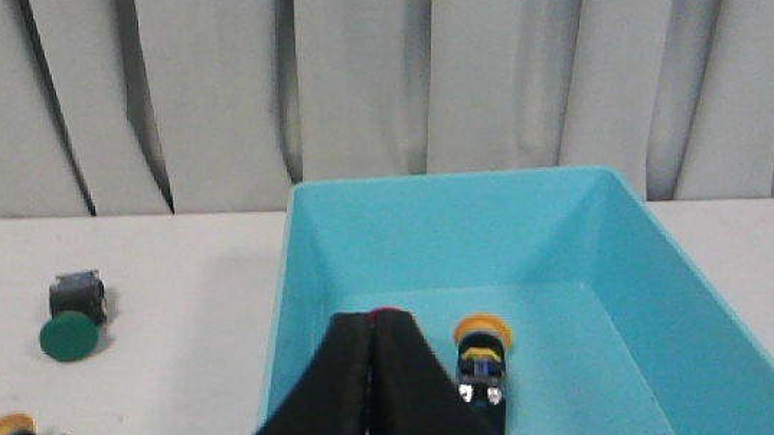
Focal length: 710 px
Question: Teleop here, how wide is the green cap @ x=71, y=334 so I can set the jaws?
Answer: roughly 0.038 meters

